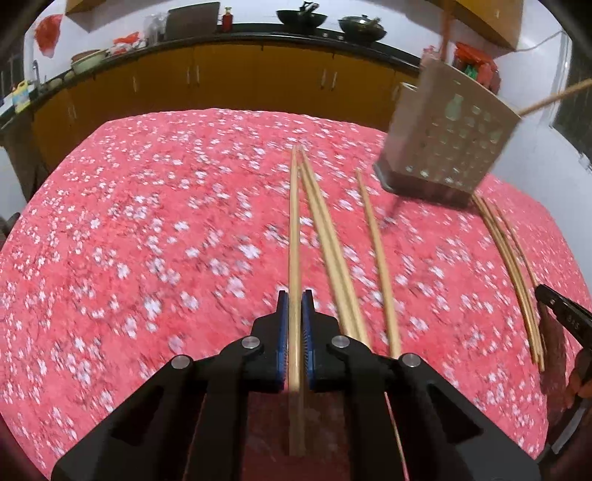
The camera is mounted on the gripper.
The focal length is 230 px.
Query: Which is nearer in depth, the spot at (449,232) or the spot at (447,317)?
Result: spot at (447,317)
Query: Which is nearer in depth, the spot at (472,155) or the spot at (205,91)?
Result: spot at (472,155)
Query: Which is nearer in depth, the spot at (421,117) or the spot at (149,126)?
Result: spot at (421,117)
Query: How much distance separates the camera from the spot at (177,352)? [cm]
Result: 10.1
